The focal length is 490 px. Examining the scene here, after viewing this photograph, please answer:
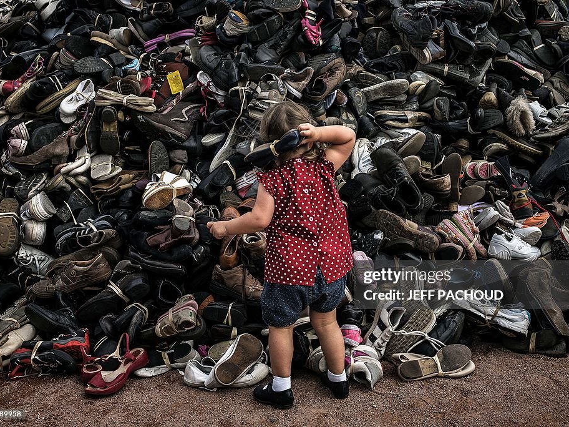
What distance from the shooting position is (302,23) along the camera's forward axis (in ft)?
12.7

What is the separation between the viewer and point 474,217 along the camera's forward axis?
3.40 metres

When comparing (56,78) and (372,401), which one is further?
(56,78)

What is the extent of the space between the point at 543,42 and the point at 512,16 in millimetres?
421

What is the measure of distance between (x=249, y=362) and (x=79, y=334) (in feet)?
3.27

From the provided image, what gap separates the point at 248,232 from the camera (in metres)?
2.14

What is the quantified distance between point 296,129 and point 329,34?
7.30ft

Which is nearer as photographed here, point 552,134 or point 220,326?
point 220,326

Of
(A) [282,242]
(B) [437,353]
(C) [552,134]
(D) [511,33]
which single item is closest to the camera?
(A) [282,242]

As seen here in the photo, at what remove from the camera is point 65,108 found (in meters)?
3.81

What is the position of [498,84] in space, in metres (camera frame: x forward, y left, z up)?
(4.16, -1.81, 1.09)

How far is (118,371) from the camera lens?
2527 mm

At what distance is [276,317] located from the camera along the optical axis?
2214 mm

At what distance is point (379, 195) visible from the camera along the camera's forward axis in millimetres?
3239

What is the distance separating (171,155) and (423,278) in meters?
1.96

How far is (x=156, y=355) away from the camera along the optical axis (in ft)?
8.99

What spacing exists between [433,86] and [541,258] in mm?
1565

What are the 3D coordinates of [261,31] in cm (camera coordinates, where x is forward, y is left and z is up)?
(391, 18, 143)

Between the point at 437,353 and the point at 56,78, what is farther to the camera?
the point at 56,78

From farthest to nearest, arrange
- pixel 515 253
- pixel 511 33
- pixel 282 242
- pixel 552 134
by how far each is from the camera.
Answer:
pixel 511 33 > pixel 552 134 > pixel 515 253 > pixel 282 242

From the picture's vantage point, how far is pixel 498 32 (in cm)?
459

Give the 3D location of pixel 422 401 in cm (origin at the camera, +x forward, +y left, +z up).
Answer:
(231, -65, -88)

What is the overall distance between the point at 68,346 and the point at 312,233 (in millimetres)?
1524
